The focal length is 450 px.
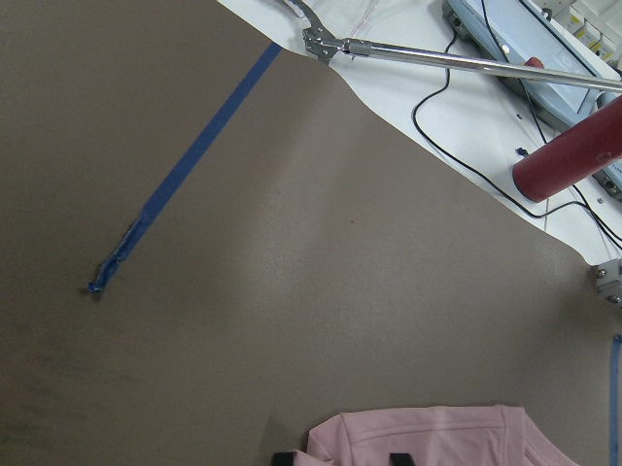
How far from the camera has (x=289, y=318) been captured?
0.286m

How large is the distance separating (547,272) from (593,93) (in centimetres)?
48.8

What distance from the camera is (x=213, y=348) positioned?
259 mm

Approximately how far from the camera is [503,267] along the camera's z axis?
15.44 inches

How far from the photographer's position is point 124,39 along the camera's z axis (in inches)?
12.52

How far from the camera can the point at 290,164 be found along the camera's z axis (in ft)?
1.103

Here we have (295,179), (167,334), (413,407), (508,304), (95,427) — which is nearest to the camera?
(95,427)

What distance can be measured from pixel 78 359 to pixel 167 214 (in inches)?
3.80

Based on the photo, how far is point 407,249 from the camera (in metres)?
0.354

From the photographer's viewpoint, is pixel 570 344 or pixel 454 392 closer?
pixel 454 392

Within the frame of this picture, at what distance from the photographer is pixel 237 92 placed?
0.342 m

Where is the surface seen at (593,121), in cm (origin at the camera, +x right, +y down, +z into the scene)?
(33.4, -13.5, 53.4)

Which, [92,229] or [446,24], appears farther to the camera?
[446,24]

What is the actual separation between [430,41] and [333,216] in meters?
0.469

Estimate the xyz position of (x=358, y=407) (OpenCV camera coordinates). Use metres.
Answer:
(0.029, 0.107, 0.282)

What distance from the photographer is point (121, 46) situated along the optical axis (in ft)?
1.032

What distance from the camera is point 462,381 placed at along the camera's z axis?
12.79 inches

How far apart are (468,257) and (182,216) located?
235 millimetres

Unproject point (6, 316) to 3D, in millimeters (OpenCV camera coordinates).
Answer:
(-150, 40, 221)

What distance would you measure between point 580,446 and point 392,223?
22.5 cm

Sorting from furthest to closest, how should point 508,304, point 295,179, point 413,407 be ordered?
point 508,304 > point 295,179 > point 413,407

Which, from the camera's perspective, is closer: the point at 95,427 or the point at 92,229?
the point at 95,427

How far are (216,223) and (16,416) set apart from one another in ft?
0.474
